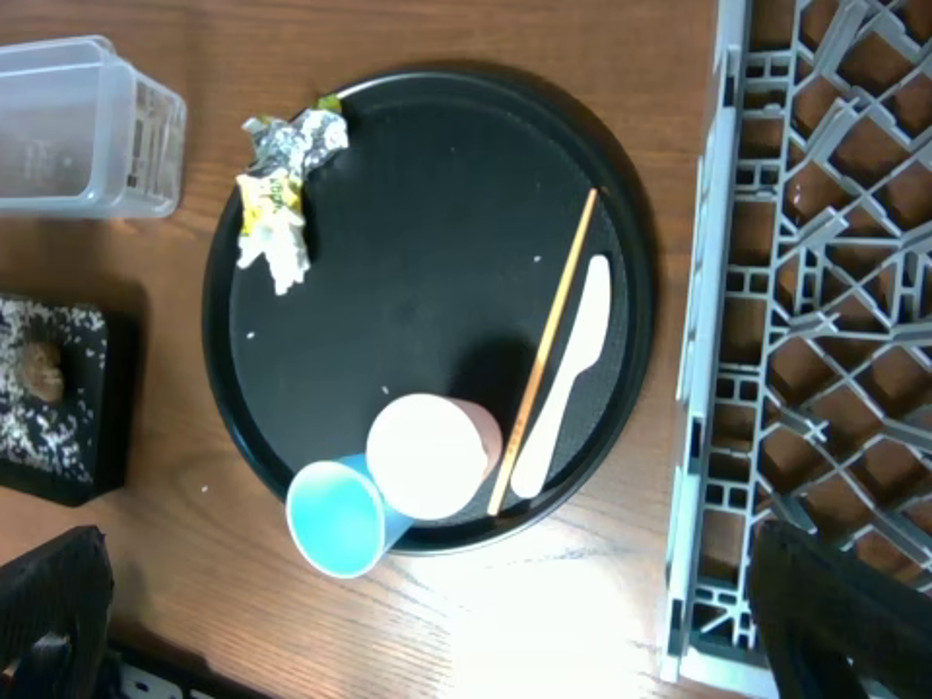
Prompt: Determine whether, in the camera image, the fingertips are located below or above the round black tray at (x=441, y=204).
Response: In the camera image, the fingertips are below the round black tray at (x=441, y=204).

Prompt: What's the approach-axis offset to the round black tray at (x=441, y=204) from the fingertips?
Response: About 40.7 cm along the axis.

